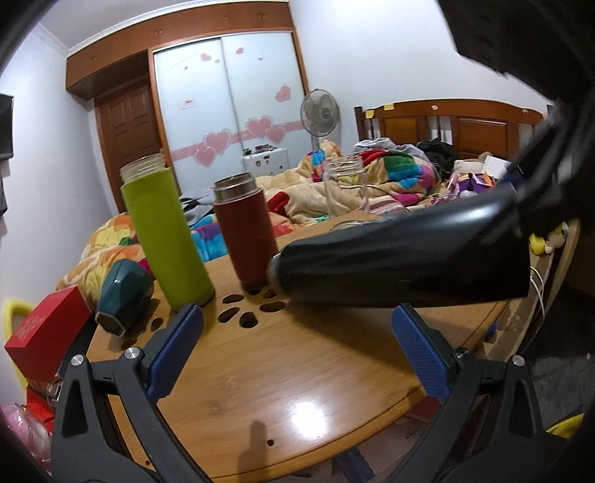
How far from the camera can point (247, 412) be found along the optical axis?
12.3 centimetres

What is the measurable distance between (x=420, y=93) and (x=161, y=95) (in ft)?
7.064

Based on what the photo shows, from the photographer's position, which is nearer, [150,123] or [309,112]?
[309,112]

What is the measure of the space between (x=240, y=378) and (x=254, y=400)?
2.5 centimetres

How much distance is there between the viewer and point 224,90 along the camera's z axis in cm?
179.1

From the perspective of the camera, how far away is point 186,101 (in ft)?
5.555

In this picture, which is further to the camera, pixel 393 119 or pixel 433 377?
pixel 393 119

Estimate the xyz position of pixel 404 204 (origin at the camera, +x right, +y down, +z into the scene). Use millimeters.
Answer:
(379, -127, 740)

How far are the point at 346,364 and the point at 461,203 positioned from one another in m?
0.135

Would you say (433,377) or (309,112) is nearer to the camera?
(433,377)

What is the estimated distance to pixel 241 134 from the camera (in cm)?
202.6

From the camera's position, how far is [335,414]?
0.114 meters

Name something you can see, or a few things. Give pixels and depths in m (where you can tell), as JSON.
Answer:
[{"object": "teal cup", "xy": [123, 294], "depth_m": 0.211}, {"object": "clear glass jar", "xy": [344, 186]}, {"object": "table", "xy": [279, 390], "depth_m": 0.139}, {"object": "red cup", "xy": [245, 227], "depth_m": 0.239}, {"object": "green bottle", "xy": [164, 230], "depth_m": 0.209}, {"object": "red box", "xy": [45, 331]}]

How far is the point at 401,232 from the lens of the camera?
13.0 cm

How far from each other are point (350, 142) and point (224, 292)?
1932 mm

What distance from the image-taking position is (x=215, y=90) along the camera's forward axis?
1.759m

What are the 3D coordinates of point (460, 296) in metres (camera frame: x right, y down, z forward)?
(0.092, 0.032, 0.102)

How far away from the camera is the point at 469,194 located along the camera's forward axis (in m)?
0.581
